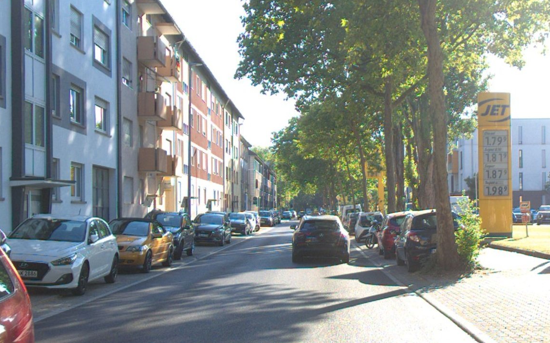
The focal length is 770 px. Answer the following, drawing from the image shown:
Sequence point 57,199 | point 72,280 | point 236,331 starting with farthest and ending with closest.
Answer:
1. point 57,199
2. point 72,280
3. point 236,331

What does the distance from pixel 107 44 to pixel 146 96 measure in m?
5.51

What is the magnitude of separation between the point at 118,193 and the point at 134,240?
50.1ft

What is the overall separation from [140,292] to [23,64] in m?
11.1

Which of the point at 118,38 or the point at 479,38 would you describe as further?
the point at 118,38

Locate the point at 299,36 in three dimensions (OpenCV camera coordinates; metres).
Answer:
(0.95, -4.93, 29.96)

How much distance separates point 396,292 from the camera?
14803 mm

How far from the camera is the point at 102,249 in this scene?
16633 mm

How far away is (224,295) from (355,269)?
742cm

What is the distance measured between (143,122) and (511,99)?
19.2m

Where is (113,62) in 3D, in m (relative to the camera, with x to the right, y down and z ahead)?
(-7.21, -4.67, 35.62)

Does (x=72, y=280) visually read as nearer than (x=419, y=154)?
Yes

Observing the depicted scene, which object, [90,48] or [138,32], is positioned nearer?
[90,48]

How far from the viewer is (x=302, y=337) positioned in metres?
9.33

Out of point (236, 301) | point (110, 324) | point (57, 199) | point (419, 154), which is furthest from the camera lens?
point (419, 154)

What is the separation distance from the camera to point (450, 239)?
17.9 meters

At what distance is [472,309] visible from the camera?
11.9 m

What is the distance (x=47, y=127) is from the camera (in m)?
26.2

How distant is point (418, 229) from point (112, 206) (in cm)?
1945

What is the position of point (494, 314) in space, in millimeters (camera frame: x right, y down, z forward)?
(3183, 1982, 10980)

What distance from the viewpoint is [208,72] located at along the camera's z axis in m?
64.3

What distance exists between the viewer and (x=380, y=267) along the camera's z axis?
22040 mm

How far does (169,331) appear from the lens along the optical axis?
32.5ft
